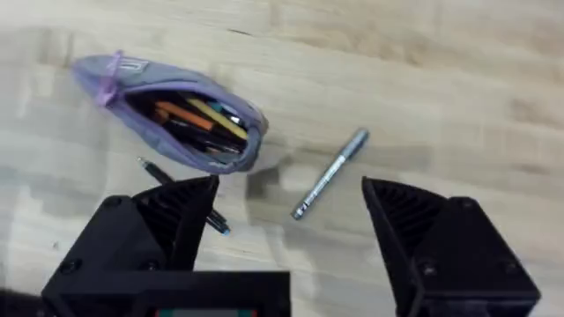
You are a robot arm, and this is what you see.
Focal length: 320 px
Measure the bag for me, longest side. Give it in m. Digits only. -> 0.224
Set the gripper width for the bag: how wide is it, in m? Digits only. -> 0.086
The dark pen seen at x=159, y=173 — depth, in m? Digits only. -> 0.405
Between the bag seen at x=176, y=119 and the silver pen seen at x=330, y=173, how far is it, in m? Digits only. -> 0.195
